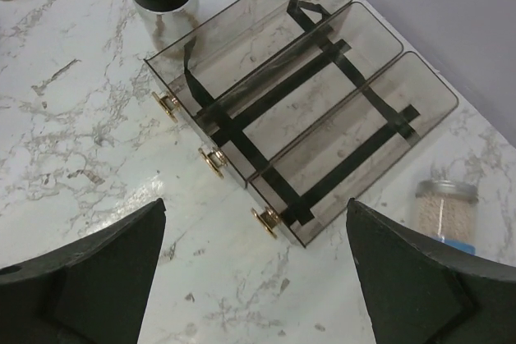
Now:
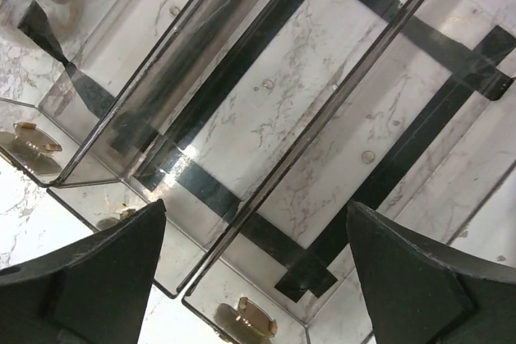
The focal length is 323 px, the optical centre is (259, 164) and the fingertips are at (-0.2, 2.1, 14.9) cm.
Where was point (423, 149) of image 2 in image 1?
[369, 155]
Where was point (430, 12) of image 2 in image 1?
[381, 91]
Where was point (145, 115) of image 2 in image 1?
[225, 107]
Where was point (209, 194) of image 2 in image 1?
[252, 156]
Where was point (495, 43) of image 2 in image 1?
[409, 112]
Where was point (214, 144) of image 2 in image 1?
[259, 130]
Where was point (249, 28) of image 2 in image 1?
[290, 76]
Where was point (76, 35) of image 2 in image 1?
[195, 57]
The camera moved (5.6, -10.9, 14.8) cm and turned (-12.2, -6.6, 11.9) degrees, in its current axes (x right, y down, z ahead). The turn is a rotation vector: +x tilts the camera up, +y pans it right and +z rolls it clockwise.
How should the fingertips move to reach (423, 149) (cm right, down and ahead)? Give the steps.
In image 1: (369, 155)
Lens distortion: small
Without the rotation = (369, 155) rotated by (12.2, 6.6, -11.9) degrees = (405, 54)
Parallax in y = 54 - 149 = -95 px
Pixels from centre = 54 - 164 = -110 px
Depth = (focal length * move down - pixels from centre * move ahead) / parallax = (323 * (-10.9) - (-110) * 14.8) / (-95) = (-3520.7 - (-1628)) / (-95) = -1892.7 / (-95) = 19.9 cm
Right of the camera = (x - centre x) * depth / focal length = (423 - 259) * 19.9 / 323 = 10.1 cm
Down from the camera = (y - centre y) * depth / focal length = (149 - 164) * 19.9 / 323 = -0.9 cm
Offset = (right, down, depth) - fingertips = (10.1, -0.9, 19.9) - (-0.2, 2.1, 14.9) = (10.3, -3.0, 5.0) cm
Between the fingers? no
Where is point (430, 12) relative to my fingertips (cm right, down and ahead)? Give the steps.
In image 1: (381, 91)
Lens distortion: small
Without the rotation = (381, 91) rotated by (12.2, 6.6, -11.9) degrees = (410, -24)
Parallax in y = -24 - 12 = -36 px
Pixels from centre = -24 - 164 = -188 px
Depth = (focal length * move down - pixels from centre * move ahead) / parallax = (323 * (-10.9) - (-188) * 14.8) / (-36) = (-3520.7 - (-2782.4)) / (-36) = -738.3 / (-36) = 20.5 cm
Right of the camera: about 11.0 cm
Down from the camera: about -9.9 cm
Offset = (right, down, depth) - fingertips = (11.0, -9.9, 20.5) - (-0.2, 2.1, 14.9) = (11.2, -12.0, 5.6) cm
Between the fingers? no
